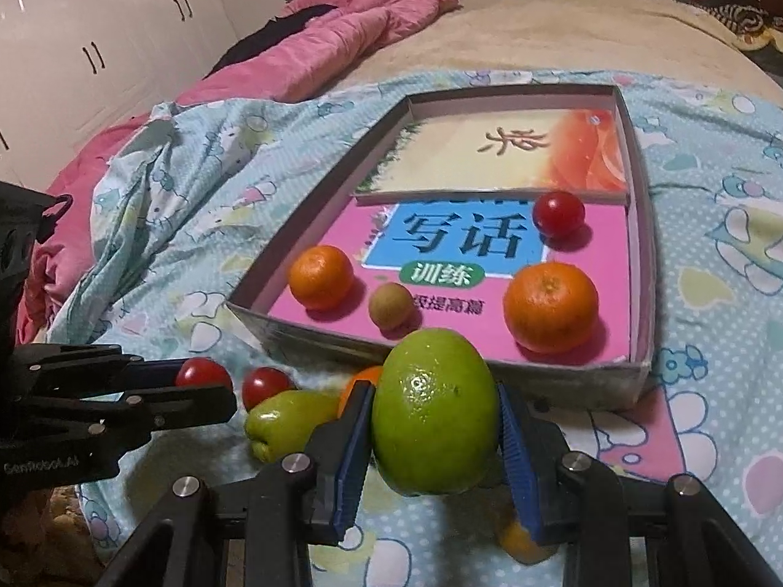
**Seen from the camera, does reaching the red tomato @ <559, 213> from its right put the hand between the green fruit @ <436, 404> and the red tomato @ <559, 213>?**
no

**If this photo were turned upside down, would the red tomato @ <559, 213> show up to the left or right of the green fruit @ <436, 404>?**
left

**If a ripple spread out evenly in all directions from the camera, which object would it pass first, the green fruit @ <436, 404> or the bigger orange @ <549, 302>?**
the green fruit

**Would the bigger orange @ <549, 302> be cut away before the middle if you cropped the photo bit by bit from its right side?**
yes

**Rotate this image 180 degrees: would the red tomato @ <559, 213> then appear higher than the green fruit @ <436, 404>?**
no

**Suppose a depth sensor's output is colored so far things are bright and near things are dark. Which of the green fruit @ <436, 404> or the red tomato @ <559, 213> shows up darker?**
the green fruit

